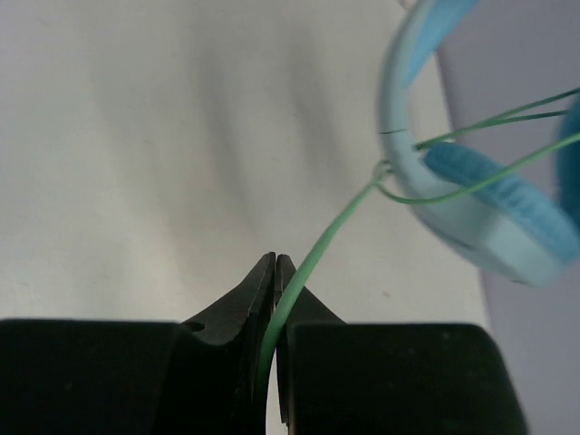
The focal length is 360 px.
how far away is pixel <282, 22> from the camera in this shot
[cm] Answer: 46.2 centimeters
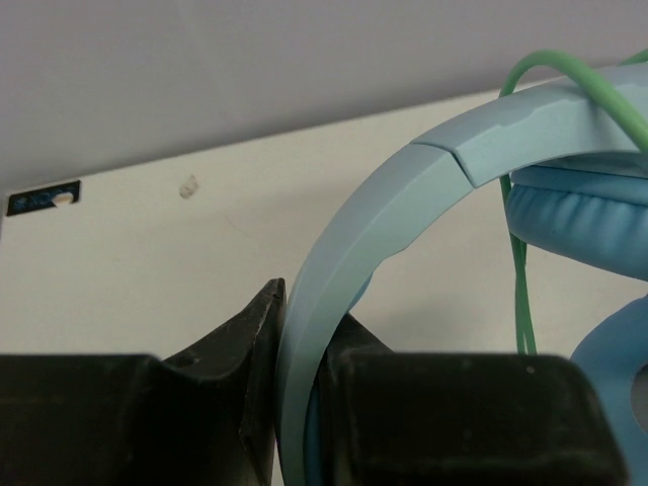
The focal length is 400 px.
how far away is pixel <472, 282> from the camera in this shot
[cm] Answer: 41.0 centimeters
